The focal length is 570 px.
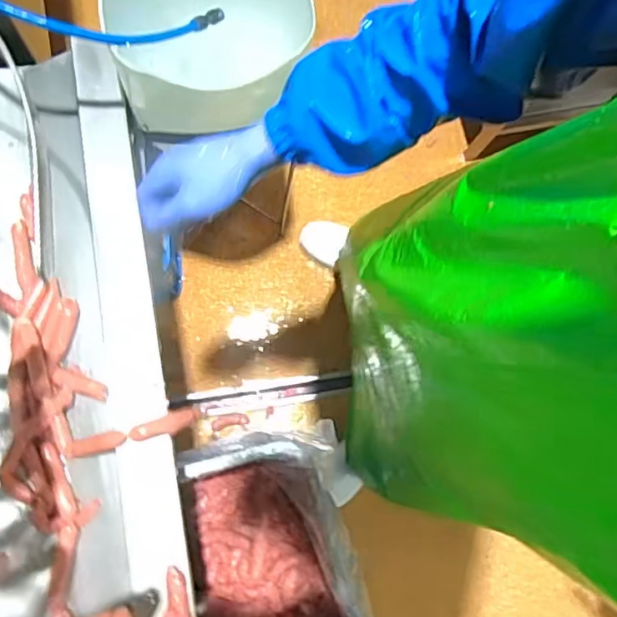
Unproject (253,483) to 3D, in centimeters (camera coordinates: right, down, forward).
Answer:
(-9.9, 30.2, 101.2)

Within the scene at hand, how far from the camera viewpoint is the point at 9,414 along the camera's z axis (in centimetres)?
74.5

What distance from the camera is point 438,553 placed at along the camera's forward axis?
54.95 inches

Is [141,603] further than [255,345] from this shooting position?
No

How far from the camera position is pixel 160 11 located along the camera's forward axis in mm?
808

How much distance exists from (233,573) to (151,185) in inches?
28.10

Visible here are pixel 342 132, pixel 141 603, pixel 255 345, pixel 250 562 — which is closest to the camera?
pixel 342 132

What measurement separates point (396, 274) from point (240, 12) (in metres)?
0.605

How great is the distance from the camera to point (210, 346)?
1.394 m

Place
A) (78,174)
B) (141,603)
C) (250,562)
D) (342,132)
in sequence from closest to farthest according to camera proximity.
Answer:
1. (342,132)
2. (141,603)
3. (78,174)
4. (250,562)

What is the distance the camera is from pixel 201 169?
0.477 meters

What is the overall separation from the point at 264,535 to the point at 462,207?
0.751 meters

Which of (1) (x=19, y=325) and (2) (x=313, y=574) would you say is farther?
(2) (x=313, y=574)

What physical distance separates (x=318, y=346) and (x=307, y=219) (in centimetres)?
31.8

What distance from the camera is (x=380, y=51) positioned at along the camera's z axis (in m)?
0.401

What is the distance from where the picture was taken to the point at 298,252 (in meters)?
1.440

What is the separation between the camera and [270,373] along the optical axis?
1400 mm

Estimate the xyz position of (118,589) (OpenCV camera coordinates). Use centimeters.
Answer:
(-24.4, 35.8, 73.4)

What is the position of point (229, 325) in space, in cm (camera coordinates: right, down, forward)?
(-20.1, 3.9, 141.2)

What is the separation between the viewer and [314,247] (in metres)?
1.437

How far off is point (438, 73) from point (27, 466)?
689mm

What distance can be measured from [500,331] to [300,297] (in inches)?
44.41

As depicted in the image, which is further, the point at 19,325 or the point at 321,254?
the point at 321,254
